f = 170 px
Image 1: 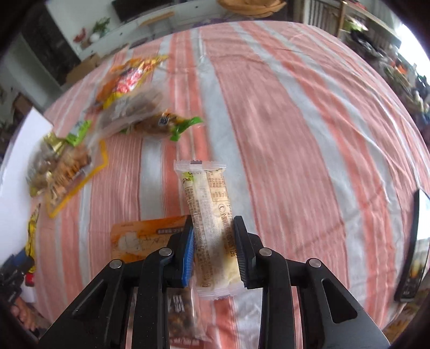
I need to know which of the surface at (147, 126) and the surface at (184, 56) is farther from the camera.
the surface at (184, 56)

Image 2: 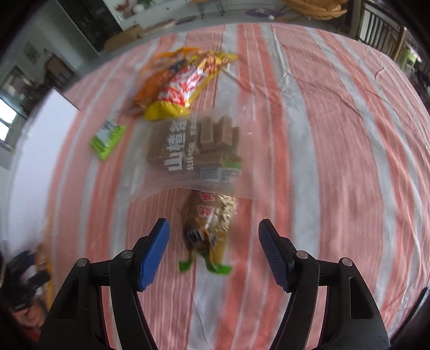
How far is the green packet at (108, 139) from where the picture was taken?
approx. 185mm

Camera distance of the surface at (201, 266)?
approx. 125mm

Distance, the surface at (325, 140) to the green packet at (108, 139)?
approx. 255mm

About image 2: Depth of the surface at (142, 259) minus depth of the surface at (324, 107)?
approx. -65mm

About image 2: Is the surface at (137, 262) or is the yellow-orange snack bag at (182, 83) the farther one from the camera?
the yellow-orange snack bag at (182, 83)

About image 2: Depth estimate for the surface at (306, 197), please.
approx. 121mm

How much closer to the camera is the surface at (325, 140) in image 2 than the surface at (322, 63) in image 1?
53mm

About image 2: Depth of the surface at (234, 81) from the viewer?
approx. 177mm

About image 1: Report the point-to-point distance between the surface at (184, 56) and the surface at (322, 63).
approx. 245mm

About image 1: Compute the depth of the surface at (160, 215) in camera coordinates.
approx. 135mm

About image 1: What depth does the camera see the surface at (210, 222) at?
approx. 105mm

